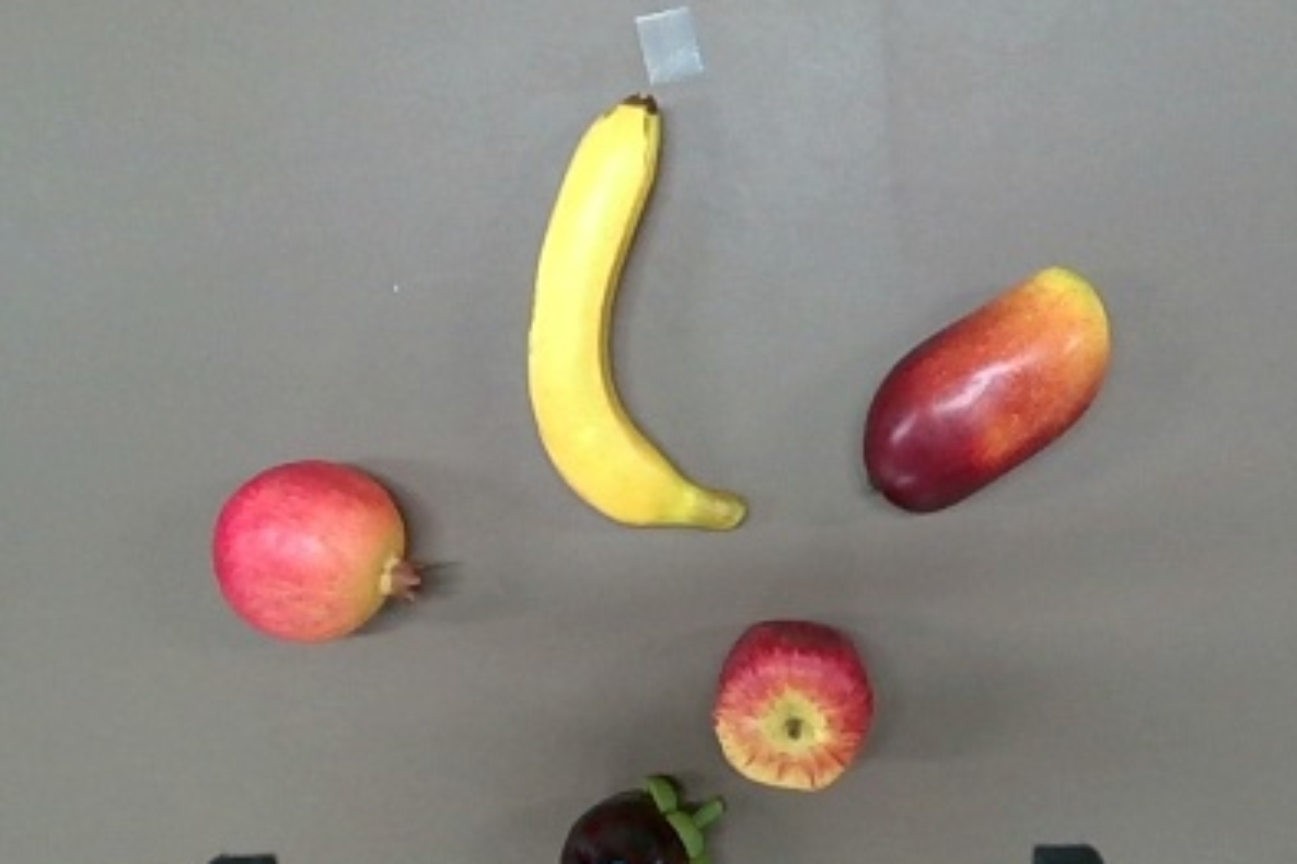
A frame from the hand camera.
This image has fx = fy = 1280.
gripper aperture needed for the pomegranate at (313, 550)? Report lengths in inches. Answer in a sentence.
The pomegranate at (313, 550) is approximately 3.1 inches in width.
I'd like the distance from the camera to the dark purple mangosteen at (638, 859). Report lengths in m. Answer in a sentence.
The estimated depth of the dark purple mangosteen at (638, 859) from the camera is 0.545 metres.
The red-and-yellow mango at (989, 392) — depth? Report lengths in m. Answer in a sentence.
The red-and-yellow mango at (989, 392) is at a depth of 0.508 metres.
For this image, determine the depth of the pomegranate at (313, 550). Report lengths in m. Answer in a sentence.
The z-distance from the camera to the pomegranate at (313, 550) is 0.523 metres.
